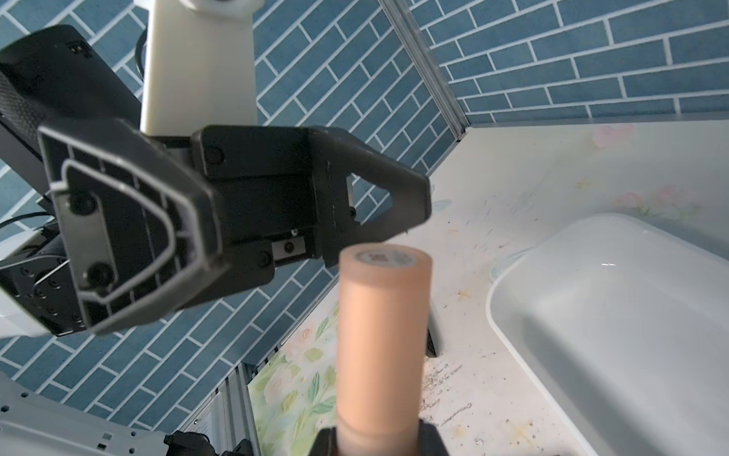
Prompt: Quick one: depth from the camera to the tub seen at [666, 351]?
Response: 29.2 cm, roughly.

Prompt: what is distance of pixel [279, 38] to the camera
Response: Close to 65.1 cm.

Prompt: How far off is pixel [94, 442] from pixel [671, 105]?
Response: Looks like 81.8 cm.

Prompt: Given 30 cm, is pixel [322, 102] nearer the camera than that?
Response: nope

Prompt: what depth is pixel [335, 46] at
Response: It's 69.5 cm away.

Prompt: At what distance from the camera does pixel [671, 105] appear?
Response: Somewhere near 48.3 cm.

